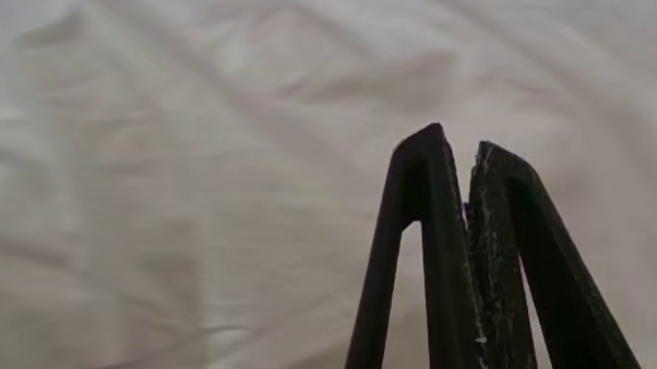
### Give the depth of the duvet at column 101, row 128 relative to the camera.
0.396 m

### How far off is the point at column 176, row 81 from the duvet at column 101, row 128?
0.041 m

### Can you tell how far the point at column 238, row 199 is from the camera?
0.368 m

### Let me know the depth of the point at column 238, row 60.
0.399 m

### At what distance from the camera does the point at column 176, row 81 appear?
0.395 m

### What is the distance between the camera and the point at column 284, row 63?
0.397 m

